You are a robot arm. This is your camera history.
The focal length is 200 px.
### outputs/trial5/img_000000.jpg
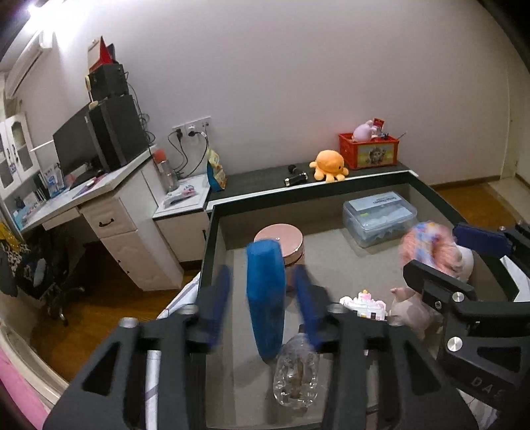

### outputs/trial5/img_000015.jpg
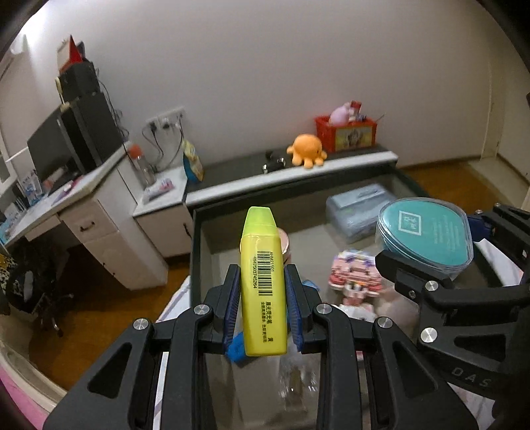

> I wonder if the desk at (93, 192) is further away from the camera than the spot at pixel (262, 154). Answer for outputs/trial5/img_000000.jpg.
no
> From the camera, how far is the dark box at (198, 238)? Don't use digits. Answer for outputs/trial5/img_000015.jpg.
twenty-two centimetres
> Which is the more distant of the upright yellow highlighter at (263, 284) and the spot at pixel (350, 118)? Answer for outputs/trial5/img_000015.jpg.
the spot at pixel (350, 118)
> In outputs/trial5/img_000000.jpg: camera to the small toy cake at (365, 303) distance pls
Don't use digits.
fourteen centimetres
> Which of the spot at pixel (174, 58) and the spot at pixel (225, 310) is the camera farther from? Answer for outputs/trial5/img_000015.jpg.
the spot at pixel (174, 58)
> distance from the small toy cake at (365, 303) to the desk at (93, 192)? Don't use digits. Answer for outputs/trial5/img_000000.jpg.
ninety-eight centimetres
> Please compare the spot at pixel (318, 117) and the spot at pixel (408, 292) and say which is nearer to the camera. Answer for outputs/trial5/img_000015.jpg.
the spot at pixel (408, 292)
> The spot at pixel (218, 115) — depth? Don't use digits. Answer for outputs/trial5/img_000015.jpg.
one hundred centimetres
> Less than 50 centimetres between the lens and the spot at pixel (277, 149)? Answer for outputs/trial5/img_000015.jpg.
no
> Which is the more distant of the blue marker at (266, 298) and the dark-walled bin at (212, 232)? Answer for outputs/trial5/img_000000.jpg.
the dark-walled bin
